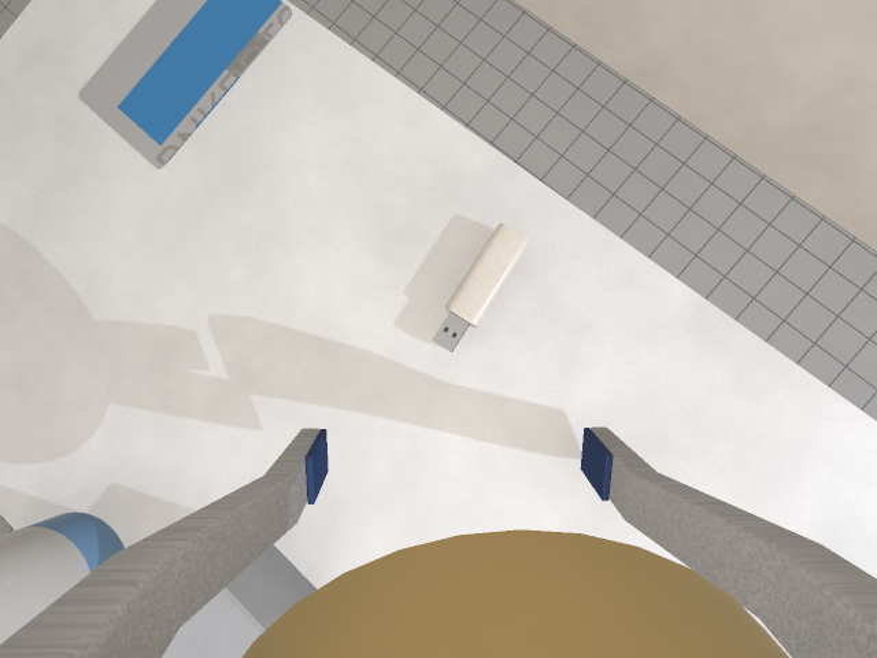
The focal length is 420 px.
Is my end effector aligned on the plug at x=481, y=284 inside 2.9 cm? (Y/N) N.
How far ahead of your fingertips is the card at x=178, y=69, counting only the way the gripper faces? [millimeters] 69 mm.
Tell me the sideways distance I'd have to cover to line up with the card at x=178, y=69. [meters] Left by 0.113 m.
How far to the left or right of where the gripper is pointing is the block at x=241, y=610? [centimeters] Left by 6.5 cm.
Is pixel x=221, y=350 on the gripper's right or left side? Left.
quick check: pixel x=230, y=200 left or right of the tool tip Left.
